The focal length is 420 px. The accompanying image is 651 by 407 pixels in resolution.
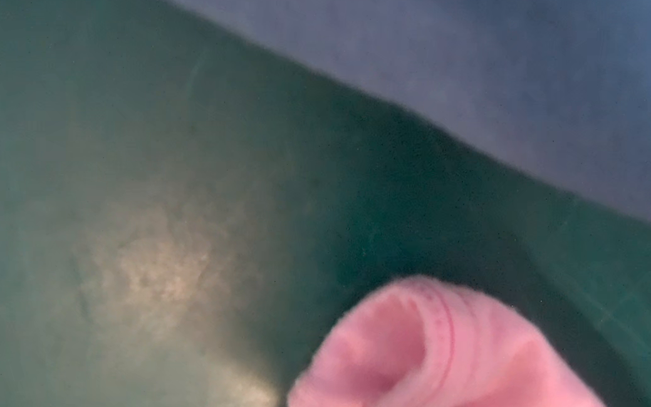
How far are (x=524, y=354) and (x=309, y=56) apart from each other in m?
0.07

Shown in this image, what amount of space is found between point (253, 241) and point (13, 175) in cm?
4.6

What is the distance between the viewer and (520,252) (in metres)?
0.09

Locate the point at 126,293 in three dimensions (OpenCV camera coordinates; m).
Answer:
(-0.040, 0.017, 0.095)

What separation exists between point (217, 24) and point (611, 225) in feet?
0.28

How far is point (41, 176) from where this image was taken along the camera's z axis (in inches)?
3.45

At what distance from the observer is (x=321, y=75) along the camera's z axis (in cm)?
7.7

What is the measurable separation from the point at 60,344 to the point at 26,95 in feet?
0.16

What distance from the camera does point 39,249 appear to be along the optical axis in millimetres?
93

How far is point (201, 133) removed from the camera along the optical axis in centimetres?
8.2

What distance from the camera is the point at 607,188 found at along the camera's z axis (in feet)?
0.26

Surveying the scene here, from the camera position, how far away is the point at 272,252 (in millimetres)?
89

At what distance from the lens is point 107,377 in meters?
0.10

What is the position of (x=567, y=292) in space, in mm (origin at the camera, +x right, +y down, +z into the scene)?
(53, 18, 87)

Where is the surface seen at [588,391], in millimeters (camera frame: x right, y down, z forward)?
(56, 37, 86)

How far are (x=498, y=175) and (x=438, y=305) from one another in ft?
0.09

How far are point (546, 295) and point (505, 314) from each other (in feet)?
0.04

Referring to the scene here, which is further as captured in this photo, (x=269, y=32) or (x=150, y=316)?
(x=150, y=316)

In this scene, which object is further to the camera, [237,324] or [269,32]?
[237,324]

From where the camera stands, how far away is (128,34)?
0.253ft
